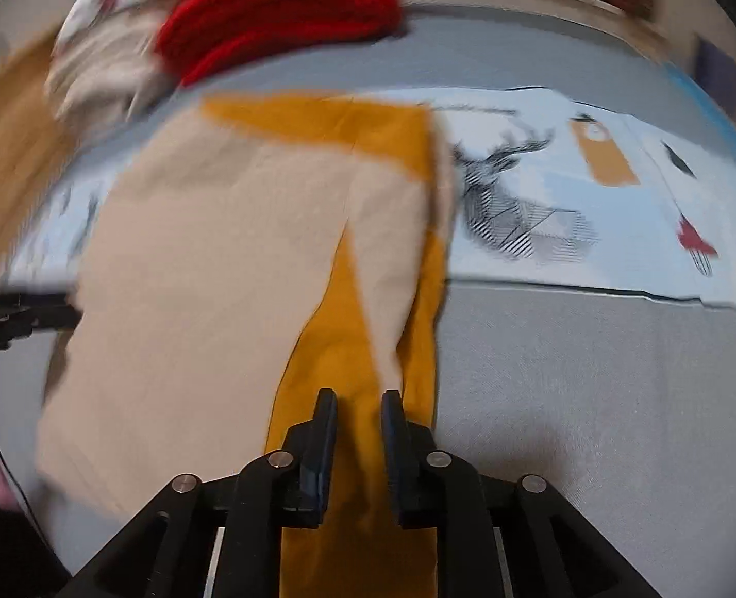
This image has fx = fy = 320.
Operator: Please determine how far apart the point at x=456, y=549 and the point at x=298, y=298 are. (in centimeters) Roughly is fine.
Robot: 15 centimeters.
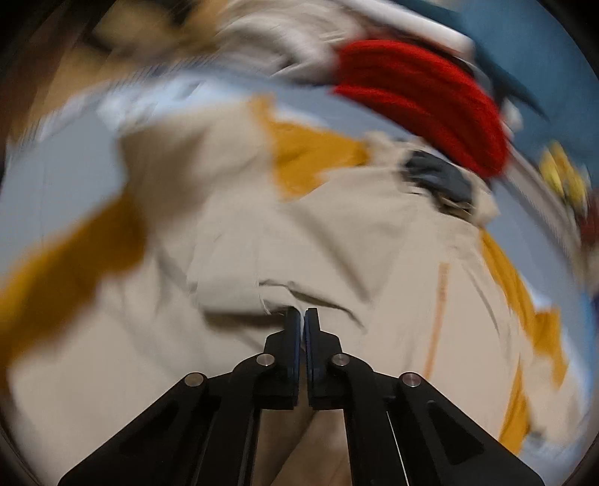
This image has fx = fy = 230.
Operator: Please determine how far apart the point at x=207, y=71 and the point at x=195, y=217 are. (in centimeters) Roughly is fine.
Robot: 94 centimeters.
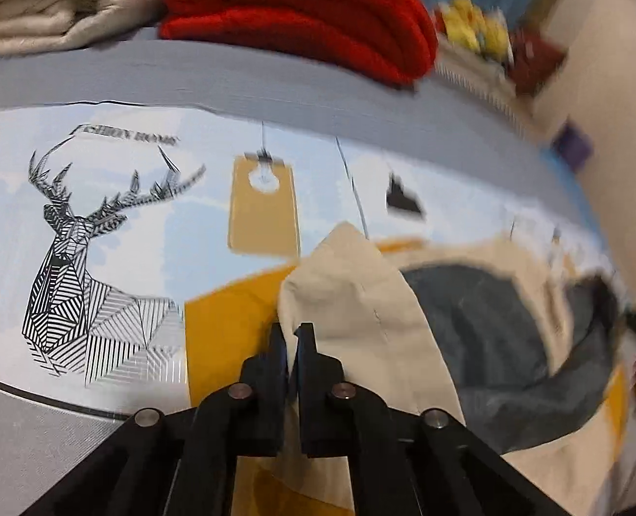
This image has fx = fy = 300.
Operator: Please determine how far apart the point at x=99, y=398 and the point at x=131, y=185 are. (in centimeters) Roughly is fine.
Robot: 17 centimeters.
